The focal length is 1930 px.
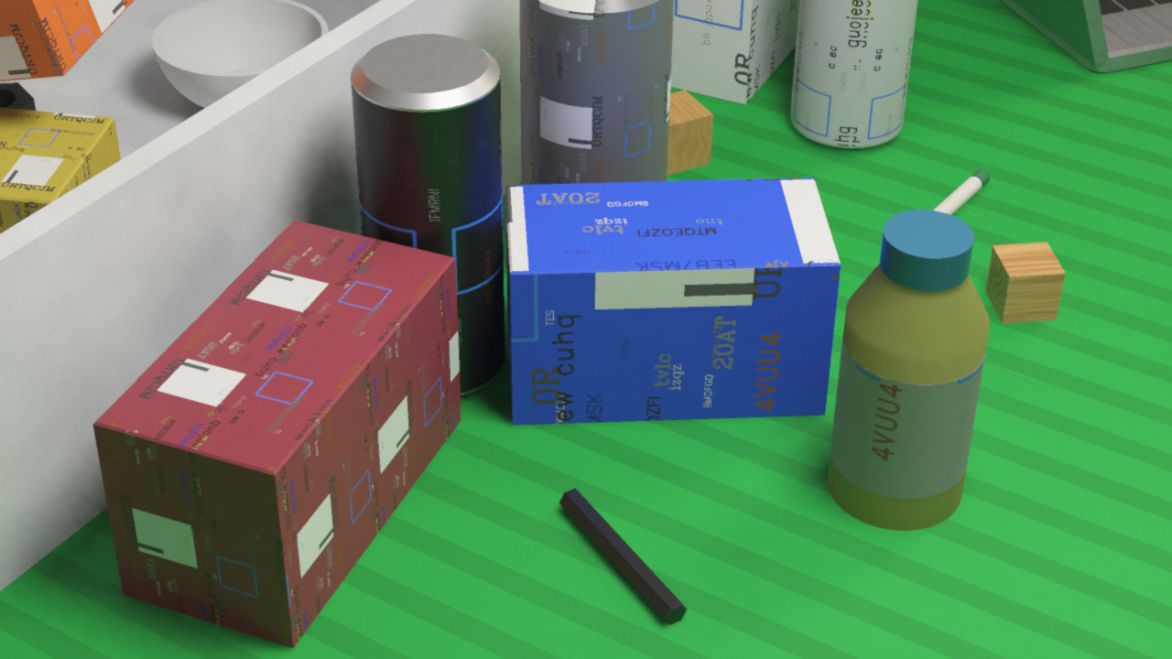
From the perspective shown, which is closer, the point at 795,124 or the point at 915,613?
the point at 915,613

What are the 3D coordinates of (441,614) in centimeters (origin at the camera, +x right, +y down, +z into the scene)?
(-4.9, 9.6, 64.9)

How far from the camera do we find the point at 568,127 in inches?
29.62

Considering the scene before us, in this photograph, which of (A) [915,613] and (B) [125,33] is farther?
(B) [125,33]

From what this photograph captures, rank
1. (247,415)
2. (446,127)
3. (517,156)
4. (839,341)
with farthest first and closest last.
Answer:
(517,156), (839,341), (446,127), (247,415)

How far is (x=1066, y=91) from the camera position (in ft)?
3.121

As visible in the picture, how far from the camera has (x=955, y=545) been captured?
0.680 metres

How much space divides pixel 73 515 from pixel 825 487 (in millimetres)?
269

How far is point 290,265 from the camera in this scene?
68.3cm

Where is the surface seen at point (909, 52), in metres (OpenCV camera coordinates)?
(0.148, -0.127, 0.884)

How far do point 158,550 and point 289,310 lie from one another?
3.63 inches

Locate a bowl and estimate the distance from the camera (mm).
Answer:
(231, 43), 947 mm

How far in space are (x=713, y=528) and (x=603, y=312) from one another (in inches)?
3.46

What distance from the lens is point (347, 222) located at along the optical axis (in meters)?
0.766

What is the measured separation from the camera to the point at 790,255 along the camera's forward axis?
70.2 centimetres

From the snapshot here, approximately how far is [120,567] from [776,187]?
0.925ft

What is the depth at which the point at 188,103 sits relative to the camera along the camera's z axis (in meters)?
0.925

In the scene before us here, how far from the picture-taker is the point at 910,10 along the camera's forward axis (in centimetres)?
86.7
